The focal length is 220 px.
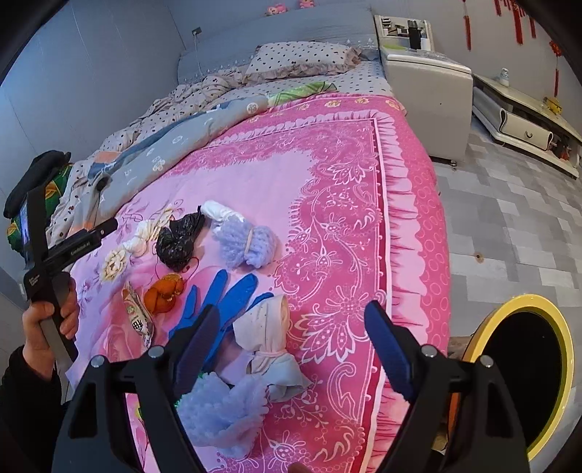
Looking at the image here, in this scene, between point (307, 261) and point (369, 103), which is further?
point (369, 103)

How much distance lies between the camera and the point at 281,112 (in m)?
0.594

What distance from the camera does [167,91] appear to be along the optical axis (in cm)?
165.8

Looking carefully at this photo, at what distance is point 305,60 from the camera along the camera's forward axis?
3.521 ft

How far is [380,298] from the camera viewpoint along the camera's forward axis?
0.664 ft

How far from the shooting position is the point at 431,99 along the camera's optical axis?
0.741 metres

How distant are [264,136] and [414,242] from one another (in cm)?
44.8

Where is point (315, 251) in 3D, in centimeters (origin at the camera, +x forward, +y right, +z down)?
(26.1, 2.8, 0.4)

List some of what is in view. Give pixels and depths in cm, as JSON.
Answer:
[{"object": "black plastic bag", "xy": [180, 240], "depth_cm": 29.7}, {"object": "orange peel", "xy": [163, 294], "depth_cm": 25.9}, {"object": "knotted grey cloth", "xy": [269, 342], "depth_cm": 17.1}, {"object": "white nightstand", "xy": [425, 87], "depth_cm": 70.5}, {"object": "purple fluffy wad", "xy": [247, 240], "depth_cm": 24.9}, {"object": "blue glove", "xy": [221, 298], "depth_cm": 24.7}]

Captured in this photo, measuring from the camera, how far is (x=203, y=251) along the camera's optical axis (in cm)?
32.5

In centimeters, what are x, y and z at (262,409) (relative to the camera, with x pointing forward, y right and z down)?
(12.1, -1.9, 10.9)

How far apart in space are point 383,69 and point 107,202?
59.34 inches

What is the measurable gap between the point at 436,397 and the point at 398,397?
0.131 metres

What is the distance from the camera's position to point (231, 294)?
24.4cm

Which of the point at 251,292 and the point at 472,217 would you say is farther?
the point at 472,217

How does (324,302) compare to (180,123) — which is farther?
(180,123)

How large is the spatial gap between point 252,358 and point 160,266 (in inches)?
9.83

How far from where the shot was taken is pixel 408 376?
6.3 cm
